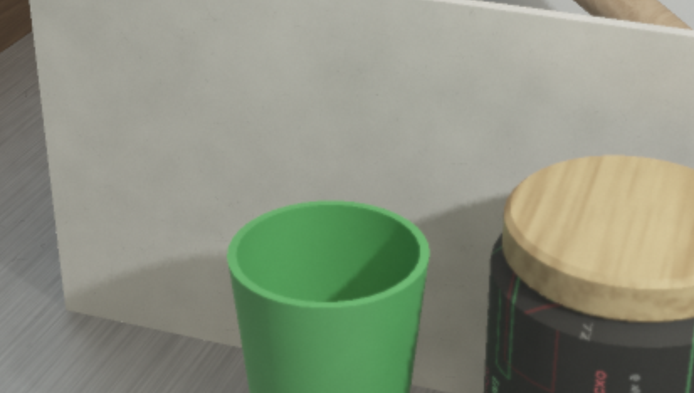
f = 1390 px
**Work out how much farther the point at (101, 355) lies from the camera than the point at (654, 140) does. A rough figure will do. Write numbers in words.**
Four inches

**From the cup near (330, 356), how far is the point at (103, 83)? A rough figure will do. Write numbers in words.**
Seven inches

**Which has the larger distance to the camera, the point at (103, 83) or the jar near (619, 355)?**
The point at (103, 83)

